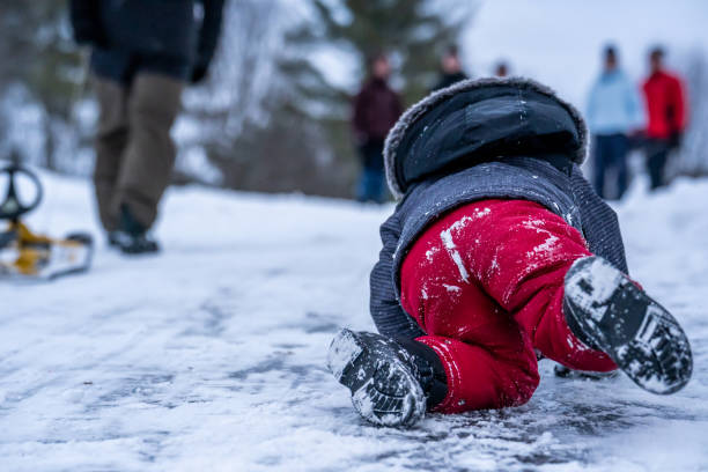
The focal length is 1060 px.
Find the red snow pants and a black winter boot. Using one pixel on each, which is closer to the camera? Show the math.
Red snow pants: pixel (495, 300), depth ~ 127.1 cm
Black winter boot: pixel (626, 325), depth ~ 107.1 cm
Compare the depths: 107.1 < 127.1
Closer to the camera: black winter boot
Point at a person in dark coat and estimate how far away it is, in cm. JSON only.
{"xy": [498, 263], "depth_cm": 122.0}
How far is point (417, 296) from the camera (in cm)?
131.3
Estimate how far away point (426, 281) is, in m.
1.30
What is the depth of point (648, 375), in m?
1.06
